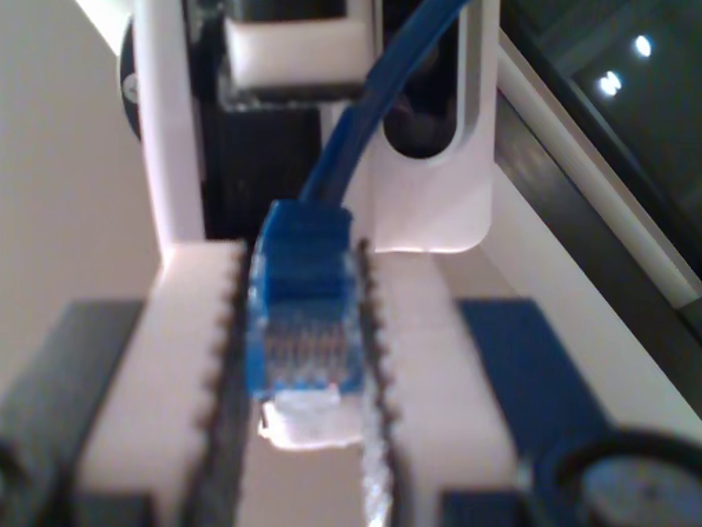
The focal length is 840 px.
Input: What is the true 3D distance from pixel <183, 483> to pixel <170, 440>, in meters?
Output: approx. 0.004 meters
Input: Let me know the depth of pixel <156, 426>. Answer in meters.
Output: approx. 0.075 meters
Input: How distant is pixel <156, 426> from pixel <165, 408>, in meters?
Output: approx. 0.003 meters
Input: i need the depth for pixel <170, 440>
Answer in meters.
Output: approx. 0.074 meters
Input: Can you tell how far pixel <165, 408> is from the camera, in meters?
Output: approx. 0.078 meters
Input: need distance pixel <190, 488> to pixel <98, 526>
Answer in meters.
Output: approx. 0.008 meters
